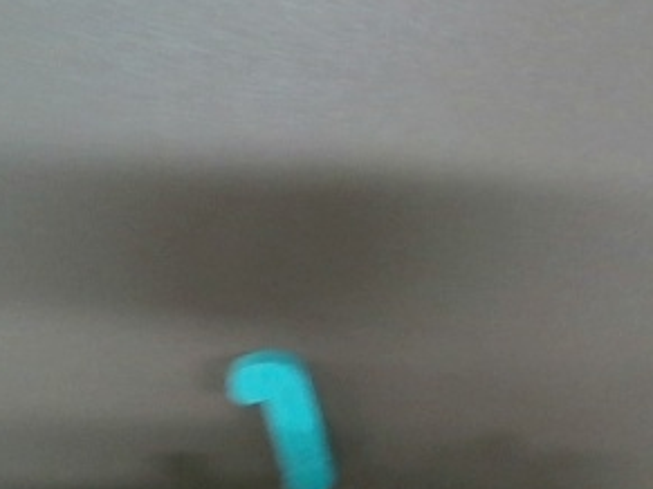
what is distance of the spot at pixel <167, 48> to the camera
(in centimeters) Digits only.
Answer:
18.1
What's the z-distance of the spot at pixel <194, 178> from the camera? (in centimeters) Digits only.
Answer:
18.6
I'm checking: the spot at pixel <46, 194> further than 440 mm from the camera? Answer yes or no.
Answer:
No
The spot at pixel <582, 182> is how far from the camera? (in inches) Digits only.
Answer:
7.6
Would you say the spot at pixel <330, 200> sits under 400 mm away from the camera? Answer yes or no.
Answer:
Yes
